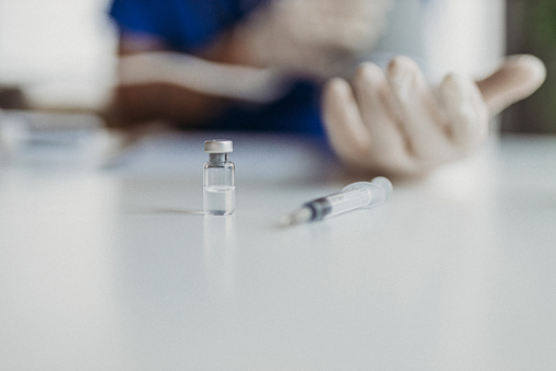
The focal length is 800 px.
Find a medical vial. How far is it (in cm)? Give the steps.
Pixel: (219, 178)
Edge pixels: (217, 139), (220, 215)
Size in pixels = sqrt((220 - 217)^2 + (215 - 139)^2) = 76 px
Actual size ≈ 3.8 cm
Distance from the camera = focal length * actual size / size in pixels = 800 * 3.8 / 76 = 40.0 cm
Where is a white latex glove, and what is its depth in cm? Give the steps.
Pixel: (418, 114)
Edge pixels: (329, 134), (541, 83)
Size in pixels = sqrt((541 - 329)^2 + (134 - 83)^2) = 218 px
Actual size ≈ 13.2 cm
Distance from the camera = focal length * actual size / size in pixels = 800 * 13.2 / 218 = 48.4 cm
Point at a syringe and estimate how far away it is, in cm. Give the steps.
Pixel: (342, 201)
Edge pixels: (281, 221), (391, 185)
Size in pixels = sqrt((391 - 281)^2 + (221 - 185)^2) = 116 px
Actual size ≈ 5.8 cm
Distance from the camera = focal length * actual size / size in pixels = 800 * 5.8 / 116 = 40.0 cm
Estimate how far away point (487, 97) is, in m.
0.469
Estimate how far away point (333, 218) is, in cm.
39.3
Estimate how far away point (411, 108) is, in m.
0.470
